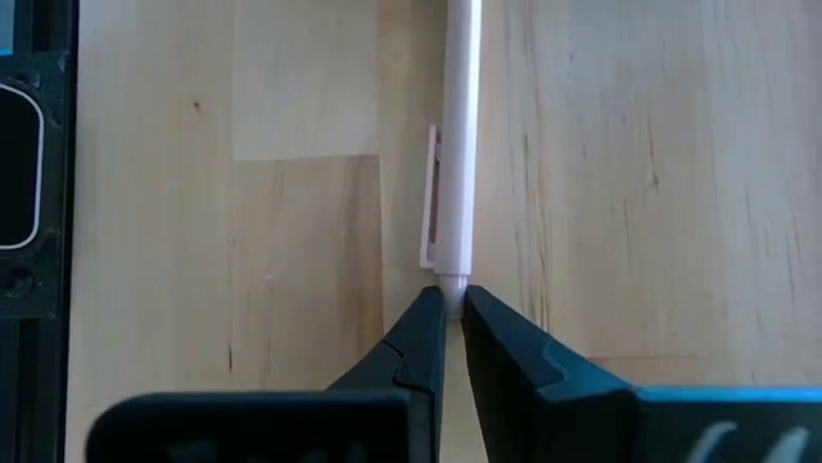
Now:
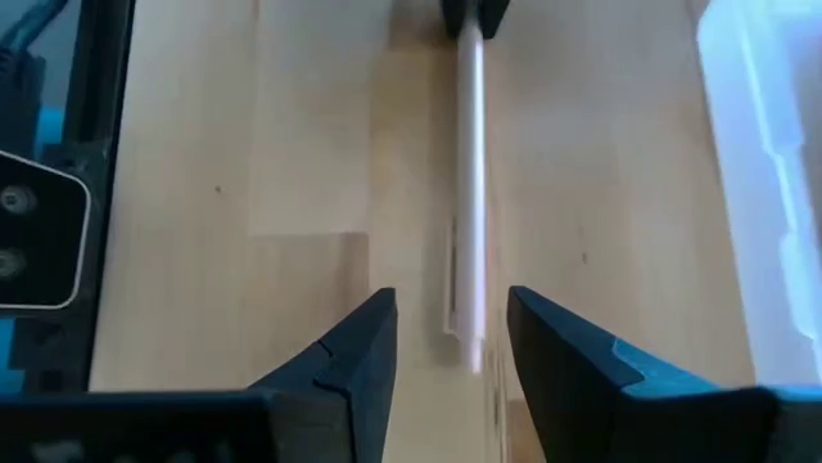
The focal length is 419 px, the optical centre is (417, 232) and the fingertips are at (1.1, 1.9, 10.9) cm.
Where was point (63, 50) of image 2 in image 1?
out of view
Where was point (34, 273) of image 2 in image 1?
out of view
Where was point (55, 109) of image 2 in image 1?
out of view
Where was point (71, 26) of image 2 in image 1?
out of view
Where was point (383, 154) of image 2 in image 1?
[393, 56]
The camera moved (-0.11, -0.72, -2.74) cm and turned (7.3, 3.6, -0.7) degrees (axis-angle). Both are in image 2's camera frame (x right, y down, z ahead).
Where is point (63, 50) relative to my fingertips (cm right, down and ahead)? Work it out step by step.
In image 1: out of view, so can't triangulate
Depth ≈ 15.3 cm
Right of the camera ≈ -13.1 cm
Down from the camera ≈ -6.7 cm
From the fingertips = (right, down, depth) − fingertips = (-13.1, -6.7, 15.3) − (1.1, 1.9, 10.9) = (-14.2, -8.6, 4.4) cm
If I closed now, would that point be between the fingertips? no
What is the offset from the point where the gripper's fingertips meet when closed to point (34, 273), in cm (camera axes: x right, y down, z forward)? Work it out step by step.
In image 1: out of view, so can't triangulate
Depth ≈ 11.7 cm
Right of the camera ≈ -10.9 cm
Down from the camera ≈ 1.1 cm
From the fingertips = (right, down, depth) − fingertips = (-10.9, 1.1, 11.7) − (1.1, 1.9, 10.9) = (-12.0, -0.8, 0.8) cm
If I closed now, would that point be between the fingertips? no
